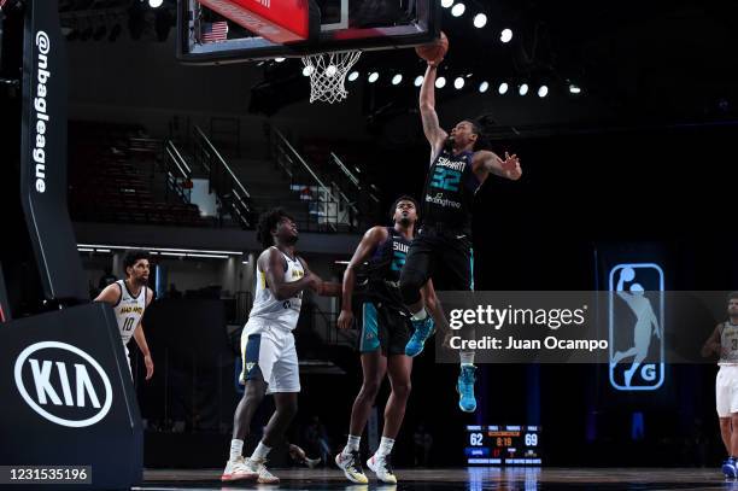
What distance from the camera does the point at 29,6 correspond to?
6.59 m

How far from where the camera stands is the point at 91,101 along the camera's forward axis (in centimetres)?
2638

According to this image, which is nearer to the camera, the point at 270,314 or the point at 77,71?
the point at 270,314

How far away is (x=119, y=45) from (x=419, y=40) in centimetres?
2046

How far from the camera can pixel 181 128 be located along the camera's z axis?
88.5ft

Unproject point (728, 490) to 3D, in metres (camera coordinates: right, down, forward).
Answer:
(2.39, 1.63, 7.63)

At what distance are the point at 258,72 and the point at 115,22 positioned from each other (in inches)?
241

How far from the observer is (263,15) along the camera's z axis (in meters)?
7.35

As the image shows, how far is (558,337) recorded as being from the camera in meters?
20.2

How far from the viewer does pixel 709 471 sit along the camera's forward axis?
14.5 m

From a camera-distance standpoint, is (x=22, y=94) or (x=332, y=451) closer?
(x=22, y=94)

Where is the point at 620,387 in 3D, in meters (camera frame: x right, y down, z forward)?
(4.34, 2.46, 19.83)

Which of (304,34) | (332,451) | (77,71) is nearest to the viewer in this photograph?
(304,34)

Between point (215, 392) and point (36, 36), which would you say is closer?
point (36, 36)

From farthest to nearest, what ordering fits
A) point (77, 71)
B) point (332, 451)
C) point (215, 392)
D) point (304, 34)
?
point (77, 71) → point (332, 451) → point (215, 392) → point (304, 34)

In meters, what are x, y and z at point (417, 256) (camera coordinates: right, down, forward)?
(0.35, 0.08, 8.28)

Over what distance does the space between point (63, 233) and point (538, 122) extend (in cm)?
1521

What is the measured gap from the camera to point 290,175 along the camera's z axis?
86.2 ft

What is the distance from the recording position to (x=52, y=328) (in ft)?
20.2

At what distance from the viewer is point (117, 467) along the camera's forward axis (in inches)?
239

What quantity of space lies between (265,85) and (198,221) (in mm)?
3121

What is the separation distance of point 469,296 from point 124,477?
11.7 ft

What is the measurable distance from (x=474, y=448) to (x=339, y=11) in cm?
1299
